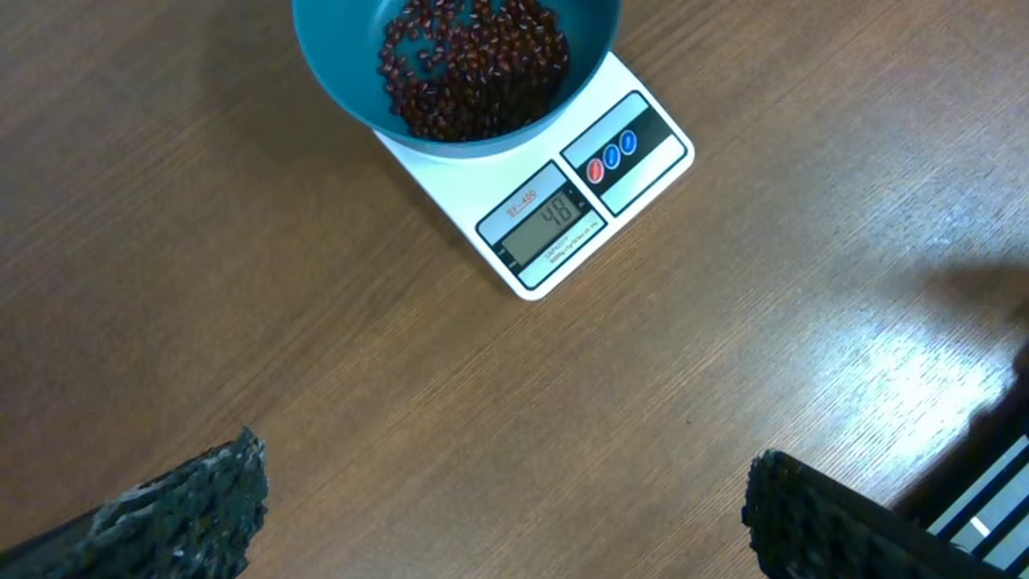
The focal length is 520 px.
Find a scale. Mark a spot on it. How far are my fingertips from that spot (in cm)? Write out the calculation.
Where the fingertips would meet: pixel (510, 475), depth ≈ 9.5 cm
Scale: pixel (541, 200), depth ≈ 33.5 cm
Forward = object depth - fingertip depth = 33.5 - 9.5 = 24.0 cm
Right of the fingertips ≈ 1.7 cm
Down from the fingertips ≈ -9.1 cm
Total distance = √(forward² + right² + down²) = √(24.0² + 1.7² + (-9.1)²) = 25.7 cm
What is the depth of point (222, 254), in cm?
35.4
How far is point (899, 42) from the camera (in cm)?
36.7
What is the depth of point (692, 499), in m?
0.332
